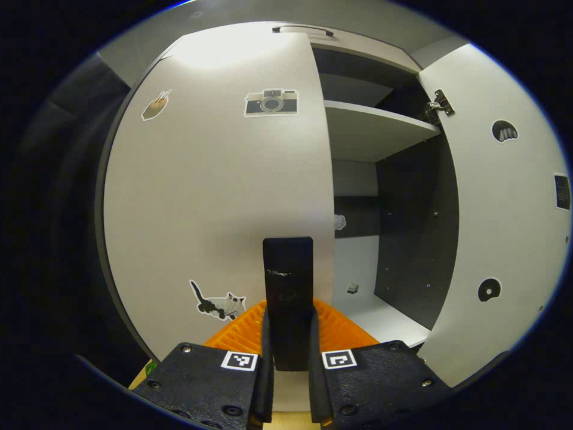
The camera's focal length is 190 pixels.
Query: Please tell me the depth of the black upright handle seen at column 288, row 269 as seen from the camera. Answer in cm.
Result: 11.8 centimetres
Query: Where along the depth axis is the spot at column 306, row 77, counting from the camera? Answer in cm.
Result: 15.3 centimetres
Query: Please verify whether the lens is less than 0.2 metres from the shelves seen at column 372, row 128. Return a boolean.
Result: False
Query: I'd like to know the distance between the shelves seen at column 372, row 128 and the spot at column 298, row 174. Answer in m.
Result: 0.221 metres
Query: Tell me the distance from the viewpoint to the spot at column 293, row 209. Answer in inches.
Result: 6.0 inches
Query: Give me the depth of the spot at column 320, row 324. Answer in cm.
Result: 10.0 centimetres
